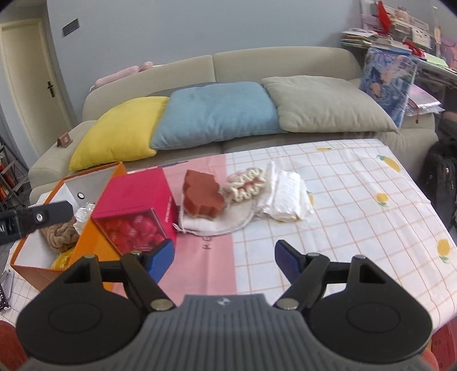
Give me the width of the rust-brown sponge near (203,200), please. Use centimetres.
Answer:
7.8 centimetres
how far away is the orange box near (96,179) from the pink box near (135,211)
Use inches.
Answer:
10.3 inches
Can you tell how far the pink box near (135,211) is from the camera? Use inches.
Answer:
11.8 inches
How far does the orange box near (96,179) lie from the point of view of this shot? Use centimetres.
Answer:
46.8 centimetres
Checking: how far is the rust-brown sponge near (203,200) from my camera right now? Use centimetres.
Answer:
39.0 centimetres
